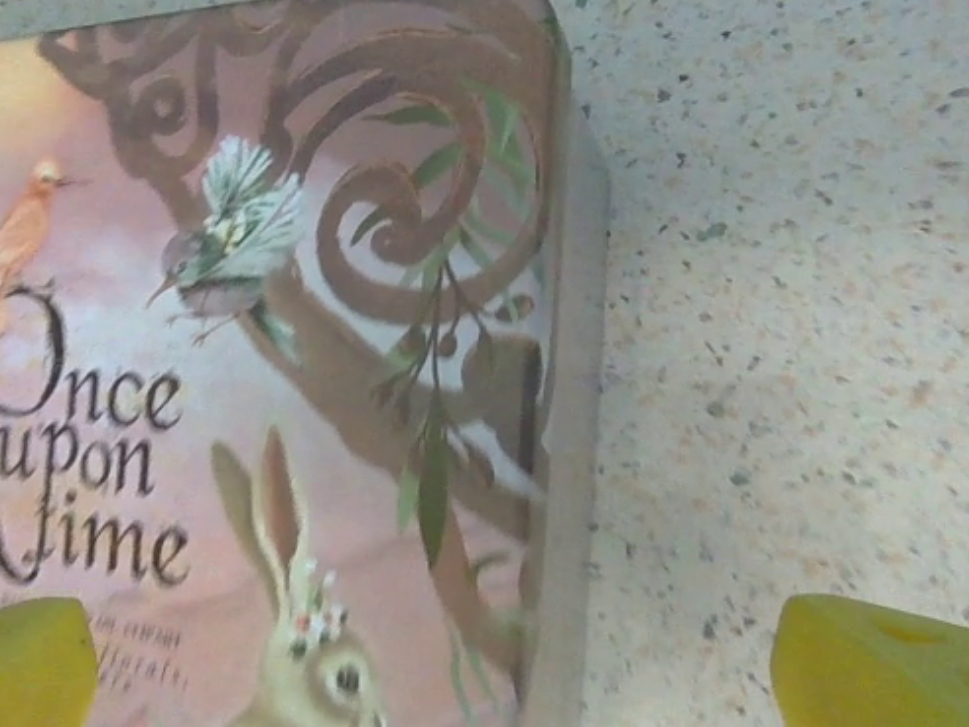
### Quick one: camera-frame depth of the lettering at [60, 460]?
Approximately 153 mm.

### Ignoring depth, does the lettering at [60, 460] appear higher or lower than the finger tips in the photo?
In the photo, the lettering at [60, 460] appears higher than the finger tips.

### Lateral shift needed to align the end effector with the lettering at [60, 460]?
Maybe 73 mm left.

